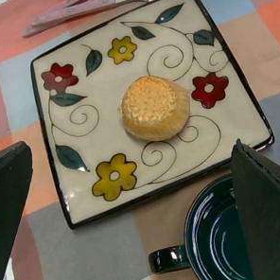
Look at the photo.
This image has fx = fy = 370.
Teleop here, how wide is the small round golden bun at pixel (154, 108) so I can set the jaws? Answer in a sentence.
The small round golden bun at pixel (154, 108) is roughly 66 millimeters across.
Give me the depth of the small round golden bun at pixel (154, 108). Answer in a sentence.
The camera depth at the small round golden bun at pixel (154, 108) is 342 millimeters.
I'd like the distance from the camera to the square plate at pixel (80, 67). Answer in a sentence.
The camera is separated from the square plate at pixel (80, 67) by 430 millimeters.
